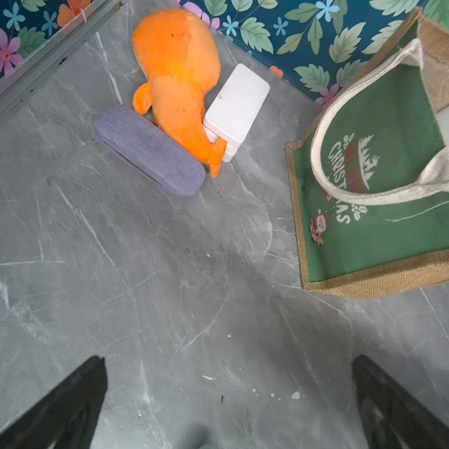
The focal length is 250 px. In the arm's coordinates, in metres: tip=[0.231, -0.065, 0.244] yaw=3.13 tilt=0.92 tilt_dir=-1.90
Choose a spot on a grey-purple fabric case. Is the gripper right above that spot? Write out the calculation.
Grey-purple fabric case: at (149, 152)
Spot straight below the gripper: (159, 346)
Gap right in the picture: about -0.042 m
Gap up in the picture: about 0.220 m
Picture right, in the arm's axes = (cos(yaw), sin(yaw)) = (cos(3.13), sin(3.13)) = (-1.000, 0.012)
Picture up, in the arm's axes = (-sin(yaw), cos(yaw)) = (-0.012, -1.000)
Move = gap right * picture right + gap up * picture up = -0.042 * (-1.000, 0.012) + 0.220 * (-0.012, -1.000) = (0.039, -0.221) m
Goal = tip + move = (0.231, -0.065) + (0.039, -0.221) = (0.270, -0.286) m
Length of the move = sqrt(0.039^2 + (-0.221)^2) = 0.224 m
Lined up (within 0.02 m)? 0.224 >= 0.02, so no
